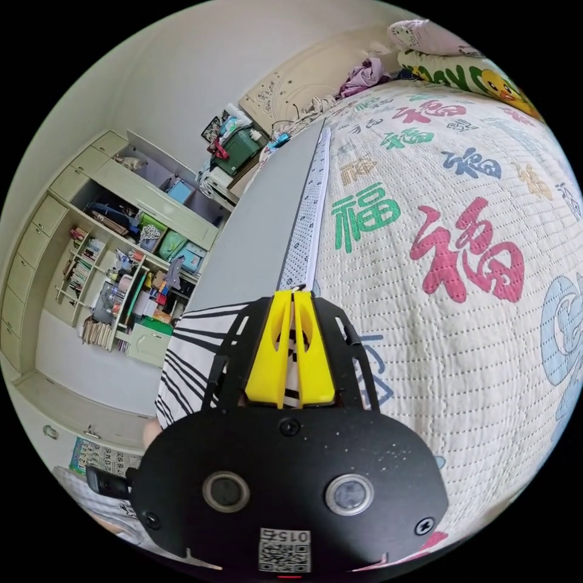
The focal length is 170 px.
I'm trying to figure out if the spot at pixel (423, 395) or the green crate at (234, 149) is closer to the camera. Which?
the spot at pixel (423, 395)
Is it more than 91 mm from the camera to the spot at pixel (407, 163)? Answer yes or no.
yes
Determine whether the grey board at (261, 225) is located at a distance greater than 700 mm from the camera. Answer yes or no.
no
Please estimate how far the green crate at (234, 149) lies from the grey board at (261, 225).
2145 mm
